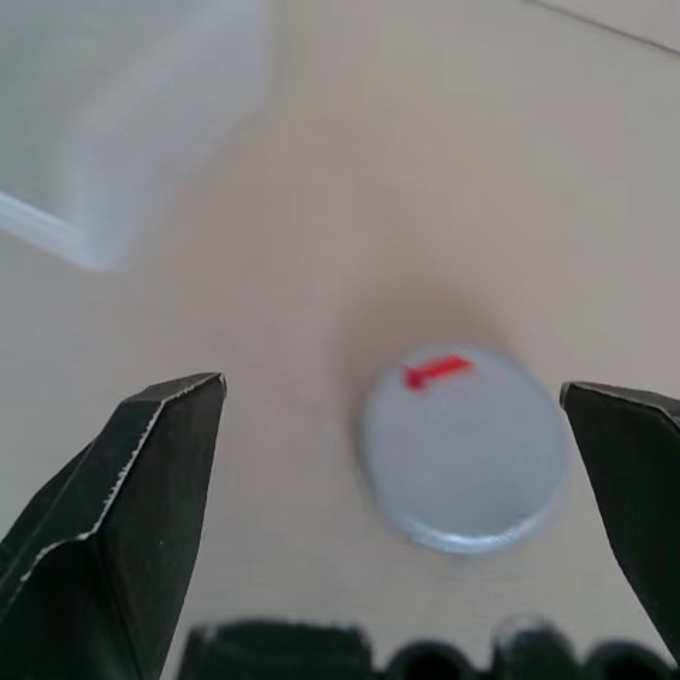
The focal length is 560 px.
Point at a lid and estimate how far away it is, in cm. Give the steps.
Pixel: (465, 452)
Opposite edges: (466, 346), (466, 553)
Size in pixels = 553 - 346 = 207 px
True size: about 5.8 cm
Distance = focal length * true size / size in pixels = 560 * 5.8 / 207 = 15.7 cm
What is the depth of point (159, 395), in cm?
7.9
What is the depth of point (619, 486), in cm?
8.4
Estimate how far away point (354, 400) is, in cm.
17.0
